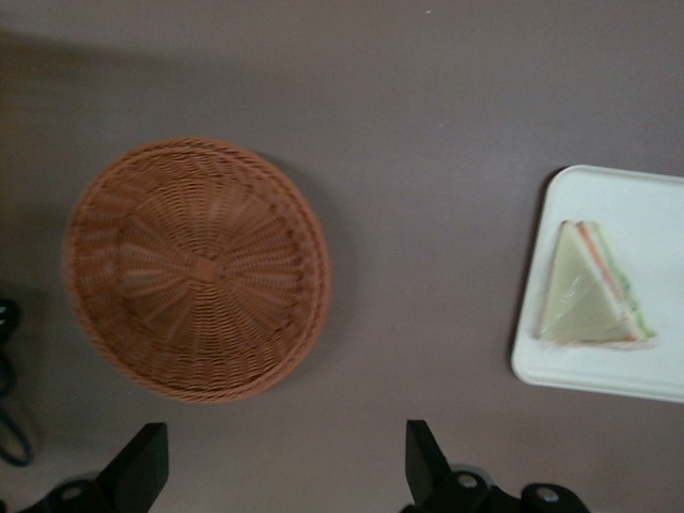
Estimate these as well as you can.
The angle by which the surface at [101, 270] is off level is 54 degrees.
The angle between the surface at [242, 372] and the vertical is 38 degrees.
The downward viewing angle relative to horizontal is 82 degrees.
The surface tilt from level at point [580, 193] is 1 degree.
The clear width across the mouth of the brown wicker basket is 10.6 in.
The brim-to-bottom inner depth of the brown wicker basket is 1.6 in.
